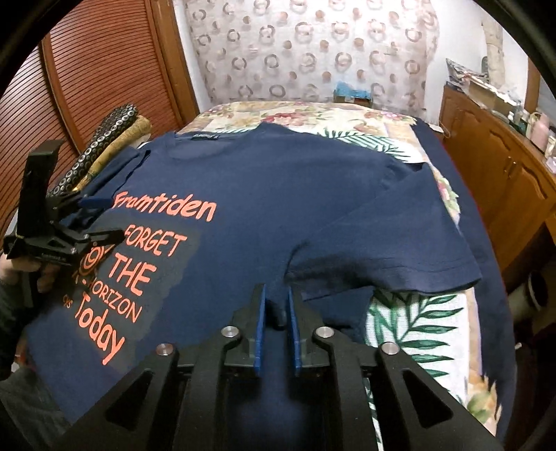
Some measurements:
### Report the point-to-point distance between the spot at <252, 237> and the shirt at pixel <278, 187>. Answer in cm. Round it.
7 centimeters

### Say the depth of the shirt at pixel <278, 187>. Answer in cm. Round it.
23 centimeters

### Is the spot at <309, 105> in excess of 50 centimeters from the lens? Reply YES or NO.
YES

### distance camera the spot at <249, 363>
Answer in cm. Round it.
7 centimeters

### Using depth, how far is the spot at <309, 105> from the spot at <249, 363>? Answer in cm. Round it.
141 centimeters

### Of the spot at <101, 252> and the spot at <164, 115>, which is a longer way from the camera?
the spot at <164, 115>

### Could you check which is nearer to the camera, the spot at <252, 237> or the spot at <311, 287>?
the spot at <311, 287>

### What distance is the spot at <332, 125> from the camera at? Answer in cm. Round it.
93 centimeters

